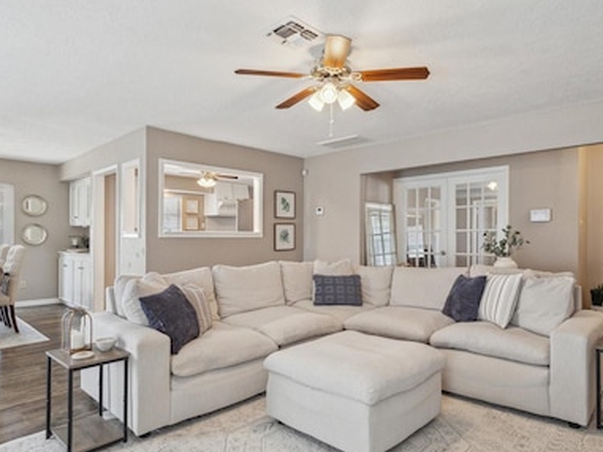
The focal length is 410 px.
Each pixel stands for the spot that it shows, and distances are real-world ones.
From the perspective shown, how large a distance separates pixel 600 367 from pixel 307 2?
9.77 feet

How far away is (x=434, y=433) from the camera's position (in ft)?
8.19

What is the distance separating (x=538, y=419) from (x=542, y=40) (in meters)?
2.50

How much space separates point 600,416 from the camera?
257 centimetres

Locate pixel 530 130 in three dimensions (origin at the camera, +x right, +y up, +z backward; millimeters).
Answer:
(2265, 930, -3944)

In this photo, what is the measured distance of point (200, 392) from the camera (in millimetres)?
2748

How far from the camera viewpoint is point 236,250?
5.49m

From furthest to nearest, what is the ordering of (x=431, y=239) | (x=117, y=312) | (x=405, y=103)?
(x=431, y=239), (x=405, y=103), (x=117, y=312)

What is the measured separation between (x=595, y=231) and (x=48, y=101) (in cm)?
644

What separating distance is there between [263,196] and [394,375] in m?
3.89

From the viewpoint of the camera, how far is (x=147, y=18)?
2.41 m

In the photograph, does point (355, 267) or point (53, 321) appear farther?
point (53, 321)

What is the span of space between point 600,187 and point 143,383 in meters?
5.74

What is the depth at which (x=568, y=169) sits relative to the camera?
181 inches

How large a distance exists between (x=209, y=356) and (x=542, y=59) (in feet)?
10.0

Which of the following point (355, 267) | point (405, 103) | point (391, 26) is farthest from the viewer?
point (355, 267)

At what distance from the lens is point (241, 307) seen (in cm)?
395

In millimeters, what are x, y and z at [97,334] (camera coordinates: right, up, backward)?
(-1438, -779, -2944)

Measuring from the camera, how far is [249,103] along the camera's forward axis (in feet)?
12.6

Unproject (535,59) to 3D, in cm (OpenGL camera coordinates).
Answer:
(161, 114, -277)

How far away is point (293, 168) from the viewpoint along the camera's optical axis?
621 centimetres

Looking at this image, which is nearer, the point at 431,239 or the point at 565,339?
the point at 565,339

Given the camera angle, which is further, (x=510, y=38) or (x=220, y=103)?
(x=220, y=103)
